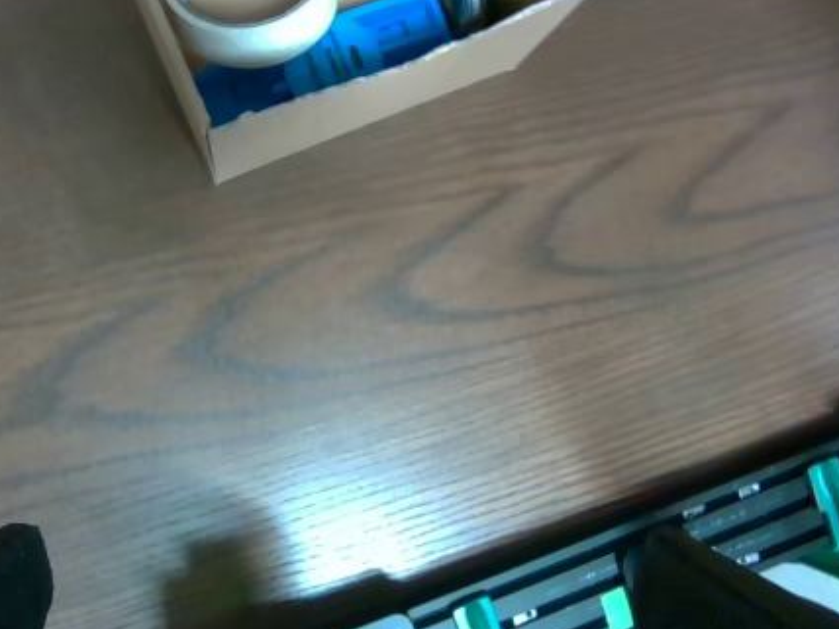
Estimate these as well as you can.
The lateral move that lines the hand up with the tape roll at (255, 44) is 1.6 inches left.
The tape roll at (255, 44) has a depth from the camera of 12.4 inches.
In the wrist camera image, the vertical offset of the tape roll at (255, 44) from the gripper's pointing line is 2.5 inches up.
